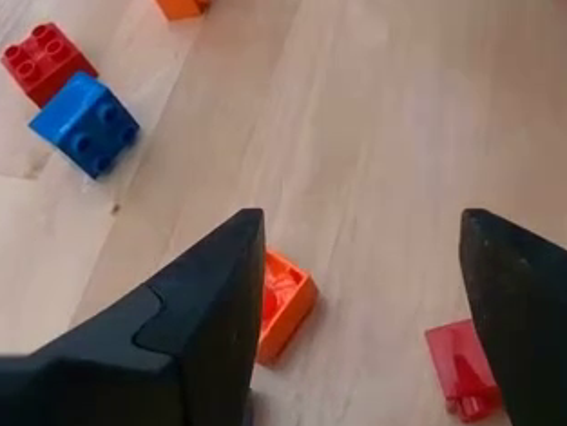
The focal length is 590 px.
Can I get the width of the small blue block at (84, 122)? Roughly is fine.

I'd say 4 cm.

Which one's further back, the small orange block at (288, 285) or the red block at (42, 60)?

That would be the red block.

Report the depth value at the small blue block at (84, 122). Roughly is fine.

Approximately 24 cm.

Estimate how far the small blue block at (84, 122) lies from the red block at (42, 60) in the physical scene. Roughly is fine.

Just about 6 cm.

